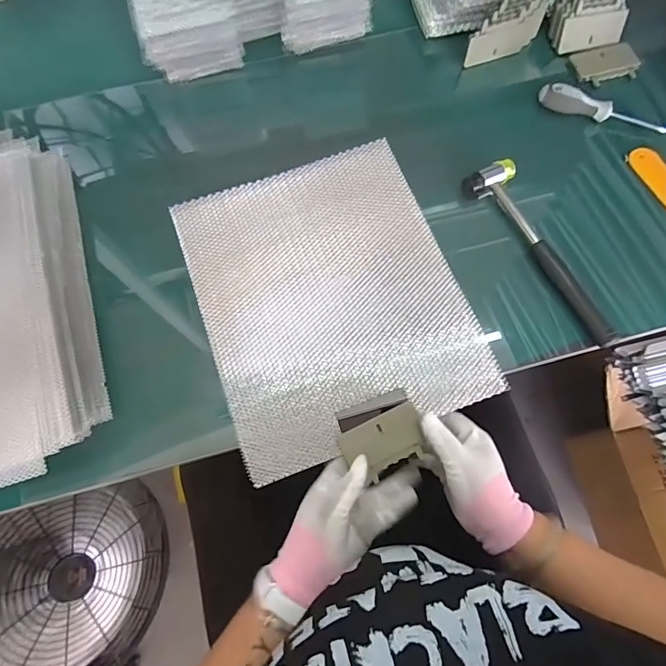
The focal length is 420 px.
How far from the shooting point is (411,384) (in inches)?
17.46

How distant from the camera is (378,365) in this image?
1.475ft

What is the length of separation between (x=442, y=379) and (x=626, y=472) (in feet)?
1.857

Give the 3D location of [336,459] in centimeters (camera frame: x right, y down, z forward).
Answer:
(0.4, 12.8, 42.9)

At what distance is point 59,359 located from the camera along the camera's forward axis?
0.401m

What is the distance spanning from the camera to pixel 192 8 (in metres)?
0.468

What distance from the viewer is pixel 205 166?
3.182 ft

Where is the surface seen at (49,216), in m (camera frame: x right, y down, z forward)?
(-0.312, -0.128, 0.466)

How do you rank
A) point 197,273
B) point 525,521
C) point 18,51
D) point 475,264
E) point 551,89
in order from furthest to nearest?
point 475,264 > point 18,51 > point 551,89 > point 197,273 > point 525,521

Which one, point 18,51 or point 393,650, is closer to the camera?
point 393,650

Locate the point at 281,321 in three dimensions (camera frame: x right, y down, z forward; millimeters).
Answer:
(-57, -13, 463)

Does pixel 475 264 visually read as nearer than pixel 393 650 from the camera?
No

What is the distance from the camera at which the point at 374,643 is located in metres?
0.266

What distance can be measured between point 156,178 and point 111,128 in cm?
12.5

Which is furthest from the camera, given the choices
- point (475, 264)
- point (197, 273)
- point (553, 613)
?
point (475, 264)

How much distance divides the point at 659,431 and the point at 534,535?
33.6 centimetres

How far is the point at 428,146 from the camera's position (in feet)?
3.105

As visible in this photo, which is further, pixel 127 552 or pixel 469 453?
pixel 127 552

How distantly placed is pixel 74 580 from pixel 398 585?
776 millimetres

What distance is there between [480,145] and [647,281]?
0.416 m

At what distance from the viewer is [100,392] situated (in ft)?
1.447

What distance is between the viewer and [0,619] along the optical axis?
0.719 meters

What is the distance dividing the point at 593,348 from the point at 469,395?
0.150 metres
